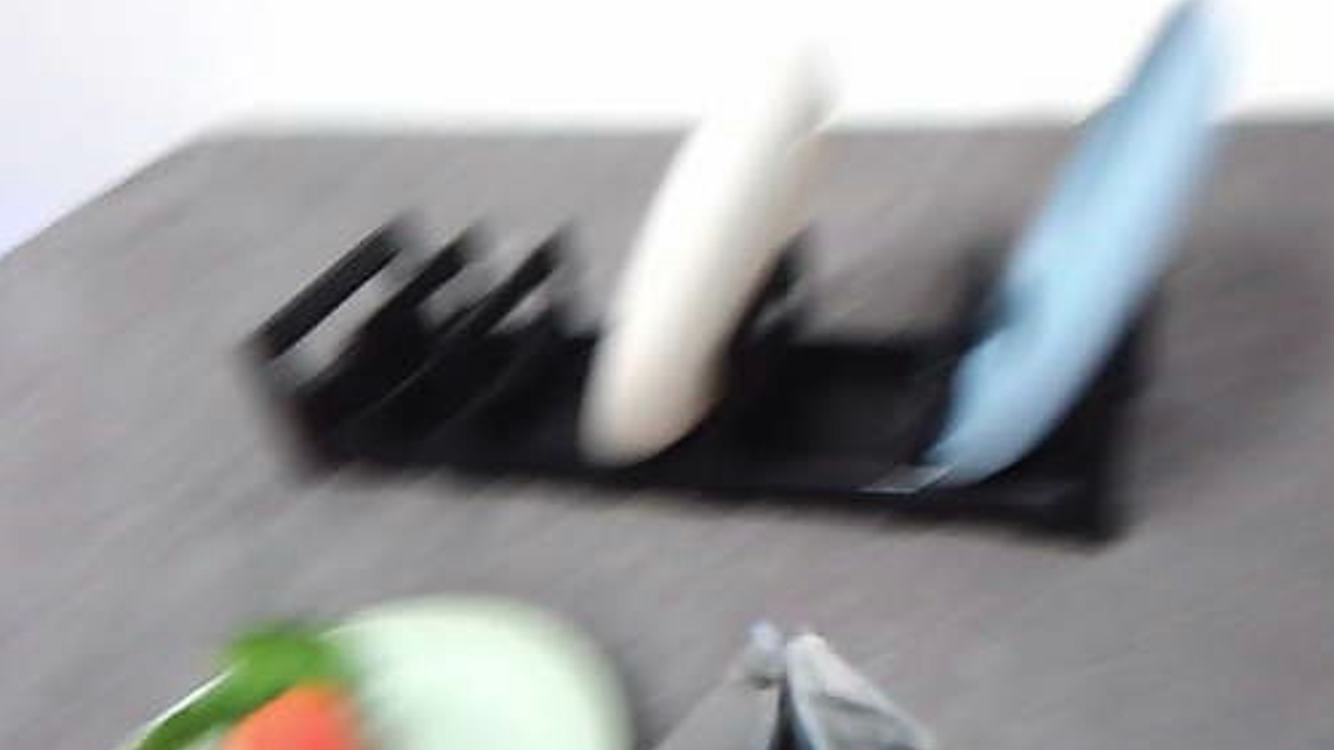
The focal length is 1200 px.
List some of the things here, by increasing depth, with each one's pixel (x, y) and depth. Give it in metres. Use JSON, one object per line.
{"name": "white plate", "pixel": [729, 201], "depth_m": 0.406}
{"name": "black dish rack", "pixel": [404, 356], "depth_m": 0.599}

